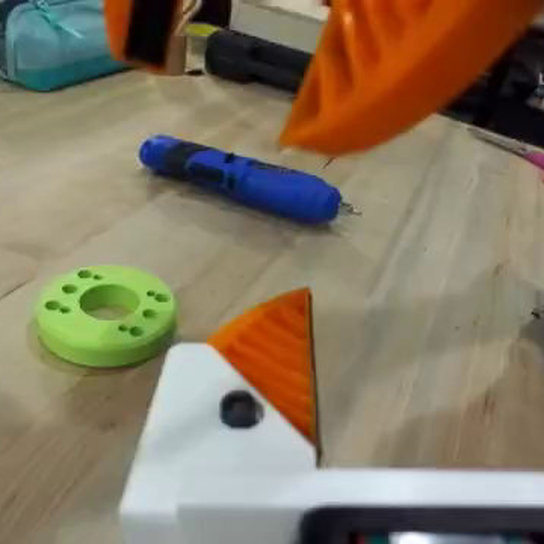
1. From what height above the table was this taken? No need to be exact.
roughly 277 millimeters
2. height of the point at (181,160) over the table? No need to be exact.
roughly 28 millimeters
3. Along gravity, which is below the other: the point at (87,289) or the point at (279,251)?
the point at (279,251)
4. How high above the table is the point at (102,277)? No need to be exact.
roughly 20 millimeters
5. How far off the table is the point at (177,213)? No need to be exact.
roughly 0 millimeters
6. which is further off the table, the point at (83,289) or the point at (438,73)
the point at (438,73)
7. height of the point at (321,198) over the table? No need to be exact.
roughly 35 millimeters
